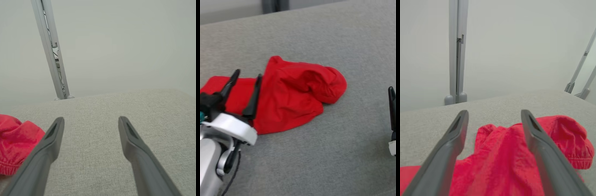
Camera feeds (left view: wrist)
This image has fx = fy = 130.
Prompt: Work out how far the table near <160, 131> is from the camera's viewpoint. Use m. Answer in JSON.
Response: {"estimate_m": 0.251}

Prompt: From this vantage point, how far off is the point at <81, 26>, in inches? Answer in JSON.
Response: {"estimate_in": 23.0}

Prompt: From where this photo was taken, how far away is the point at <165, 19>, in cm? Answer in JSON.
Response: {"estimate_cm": 61.3}

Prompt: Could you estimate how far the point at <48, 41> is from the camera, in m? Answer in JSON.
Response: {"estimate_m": 0.591}

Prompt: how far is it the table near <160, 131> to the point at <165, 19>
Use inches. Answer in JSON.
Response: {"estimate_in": 22.4}

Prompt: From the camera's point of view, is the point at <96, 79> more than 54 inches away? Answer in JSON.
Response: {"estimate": false}

